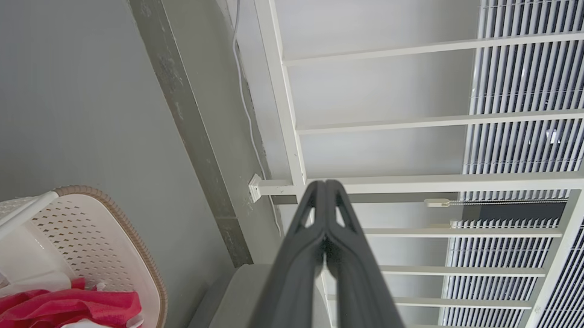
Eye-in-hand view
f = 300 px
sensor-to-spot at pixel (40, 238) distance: 432 mm
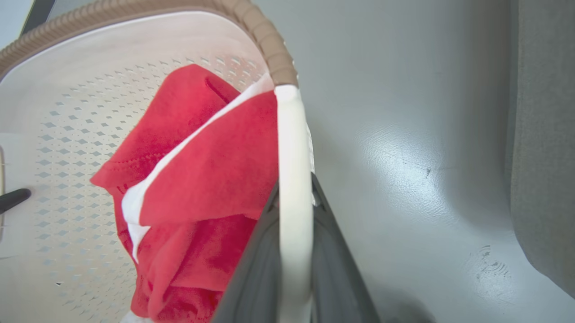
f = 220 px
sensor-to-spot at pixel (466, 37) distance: 318 mm
